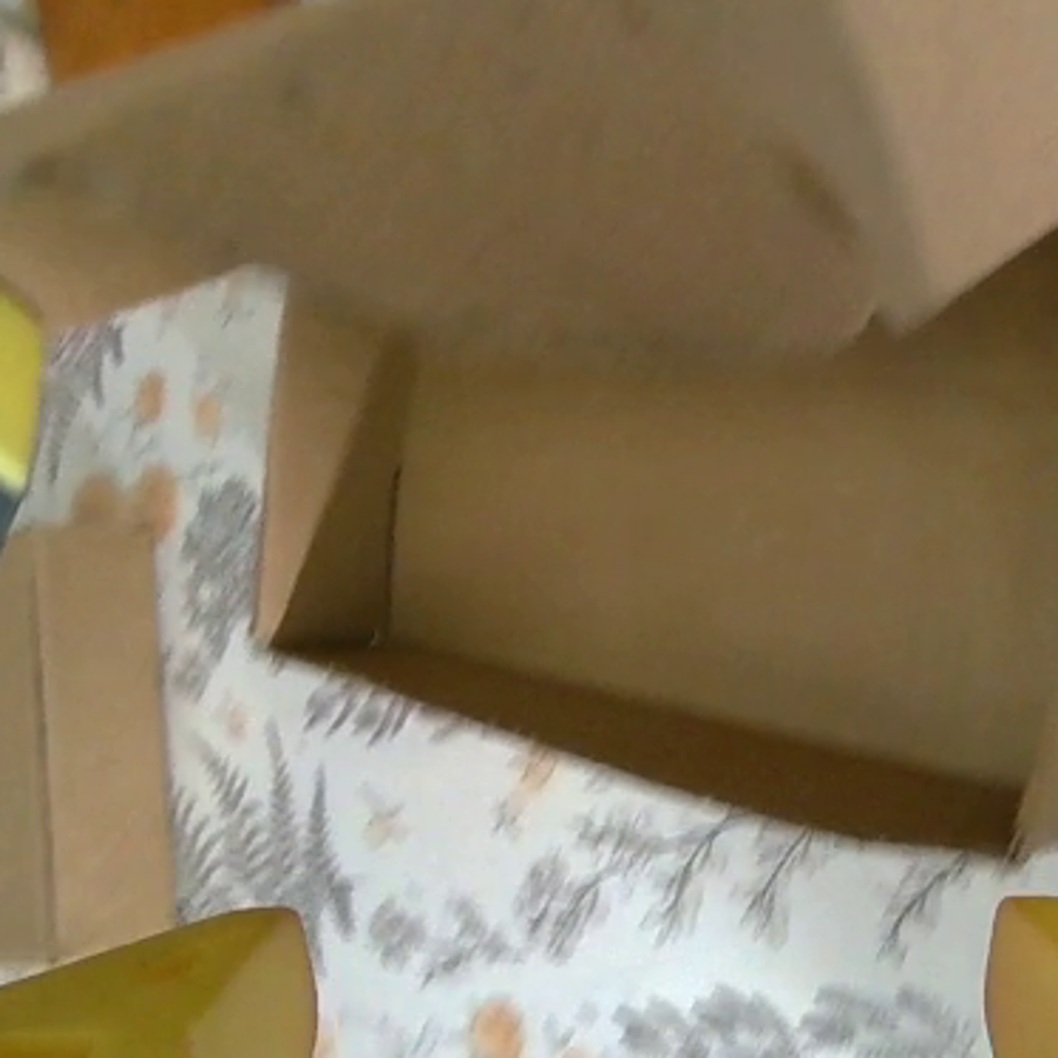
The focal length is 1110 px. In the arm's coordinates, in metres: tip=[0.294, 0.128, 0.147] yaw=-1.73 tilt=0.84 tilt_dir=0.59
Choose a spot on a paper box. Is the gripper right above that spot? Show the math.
Paper box: pixel (716, 509)
Where the gripper would land: (1054, 822)
Gap right in the image ≈ -0.076 m
Gap up in the image ≈ 0.062 m
Image right, in the arm's axes = (cos(yaw), sin(yaw)) = (cos(-1.73), sin(-1.73)) = (-0.159, -0.987)
Image up, in the arm's axes = (-sin(yaw), cos(yaw)) = (0.987, -0.159)
Move = gap right × image right + gap up × image up = -0.076 × (-0.159, -0.987) + 0.062 × (0.987, -0.159) = (0.073, 0.065) m
New position = tip + move = (0.294, 0.128) + (0.073, 0.065) = (0.367, 0.193) m
Distance to move = √(0.073² + 0.065²) = 0.098 m
Lined up (within 0.02 m)? 0.098 ≥ 0.02, so no
